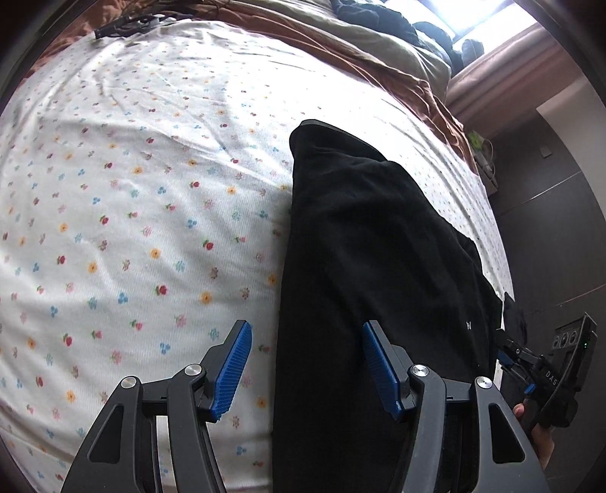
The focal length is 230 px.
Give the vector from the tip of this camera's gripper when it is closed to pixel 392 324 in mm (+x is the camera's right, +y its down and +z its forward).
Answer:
(56, 3, 3)

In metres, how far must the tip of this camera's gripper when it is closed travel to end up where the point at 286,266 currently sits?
0.037

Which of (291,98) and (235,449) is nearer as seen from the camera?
(235,449)

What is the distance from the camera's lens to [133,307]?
107mm

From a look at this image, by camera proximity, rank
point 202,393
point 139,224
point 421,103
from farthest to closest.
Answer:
1. point 421,103
2. point 139,224
3. point 202,393

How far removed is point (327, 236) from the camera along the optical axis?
13.4 cm

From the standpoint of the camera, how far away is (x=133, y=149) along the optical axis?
13.4 centimetres

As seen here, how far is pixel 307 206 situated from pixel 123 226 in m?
0.123

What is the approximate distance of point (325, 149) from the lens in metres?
0.163

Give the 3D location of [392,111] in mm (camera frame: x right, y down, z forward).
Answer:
(196, -338, 403)

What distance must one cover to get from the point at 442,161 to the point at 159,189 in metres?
0.578

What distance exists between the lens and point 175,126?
0.524 ft

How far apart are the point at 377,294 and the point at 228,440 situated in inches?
5.10

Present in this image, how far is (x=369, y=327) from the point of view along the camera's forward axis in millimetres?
110

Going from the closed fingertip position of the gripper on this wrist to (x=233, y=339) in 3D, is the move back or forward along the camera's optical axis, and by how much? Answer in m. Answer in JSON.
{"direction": "back", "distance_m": 0.032}

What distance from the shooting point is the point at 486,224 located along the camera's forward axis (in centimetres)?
47.7

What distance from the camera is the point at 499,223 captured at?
42.52 inches

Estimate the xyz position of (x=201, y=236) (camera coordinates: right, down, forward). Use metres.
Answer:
(-0.067, -0.019, 0.142)

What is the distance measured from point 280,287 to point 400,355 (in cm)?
9.5

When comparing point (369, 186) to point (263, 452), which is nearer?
point (263, 452)

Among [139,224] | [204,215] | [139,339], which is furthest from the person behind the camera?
[204,215]

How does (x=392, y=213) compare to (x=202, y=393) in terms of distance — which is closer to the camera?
(x=202, y=393)

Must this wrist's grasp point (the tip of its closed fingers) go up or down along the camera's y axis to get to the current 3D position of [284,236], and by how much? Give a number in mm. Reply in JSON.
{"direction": "up", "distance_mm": 56}

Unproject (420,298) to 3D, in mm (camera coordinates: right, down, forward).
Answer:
(84, 24, 150)

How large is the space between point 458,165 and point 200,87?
2.188ft

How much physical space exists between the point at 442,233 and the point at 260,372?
0.184 m

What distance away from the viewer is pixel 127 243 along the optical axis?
0.116 m
